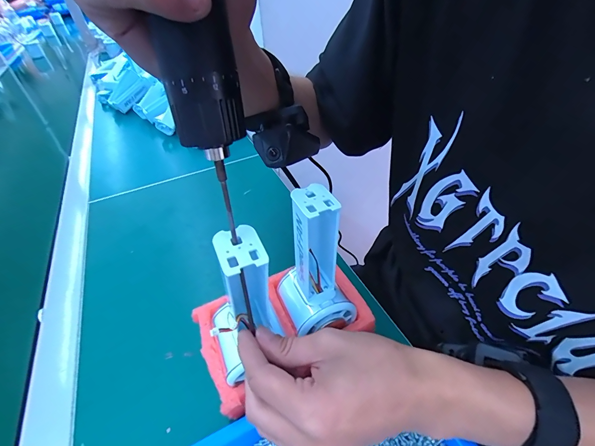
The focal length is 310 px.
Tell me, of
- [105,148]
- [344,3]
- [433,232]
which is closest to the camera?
[433,232]

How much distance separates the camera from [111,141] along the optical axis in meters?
0.682

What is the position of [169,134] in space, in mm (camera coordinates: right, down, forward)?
(-277, -192, 659)

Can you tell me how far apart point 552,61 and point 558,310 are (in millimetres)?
155

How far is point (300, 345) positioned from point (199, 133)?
142 millimetres

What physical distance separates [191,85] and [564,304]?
10.06 inches

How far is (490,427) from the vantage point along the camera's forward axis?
0.186 meters

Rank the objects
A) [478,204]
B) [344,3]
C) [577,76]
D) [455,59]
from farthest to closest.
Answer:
[344,3]
[478,204]
[455,59]
[577,76]

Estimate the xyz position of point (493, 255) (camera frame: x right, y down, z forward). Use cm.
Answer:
(15.6, 2.6, 25.2)

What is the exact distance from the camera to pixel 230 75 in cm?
13.3

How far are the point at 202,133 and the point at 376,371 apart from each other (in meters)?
0.155

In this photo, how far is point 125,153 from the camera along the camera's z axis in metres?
0.628

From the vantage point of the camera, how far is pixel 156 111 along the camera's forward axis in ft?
2.255

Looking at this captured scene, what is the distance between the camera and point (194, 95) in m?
0.128

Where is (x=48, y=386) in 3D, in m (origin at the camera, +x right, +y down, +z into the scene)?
(-0.550, 0.360, 0.674)

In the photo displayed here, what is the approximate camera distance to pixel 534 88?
0.182 m

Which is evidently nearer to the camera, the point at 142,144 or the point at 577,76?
the point at 577,76

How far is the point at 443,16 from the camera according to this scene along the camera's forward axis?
0.704 ft

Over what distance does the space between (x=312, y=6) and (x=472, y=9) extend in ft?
0.784

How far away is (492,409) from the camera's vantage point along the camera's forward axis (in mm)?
181

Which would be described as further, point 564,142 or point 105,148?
point 105,148

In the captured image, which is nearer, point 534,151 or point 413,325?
point 534,151

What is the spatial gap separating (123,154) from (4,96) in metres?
1.310
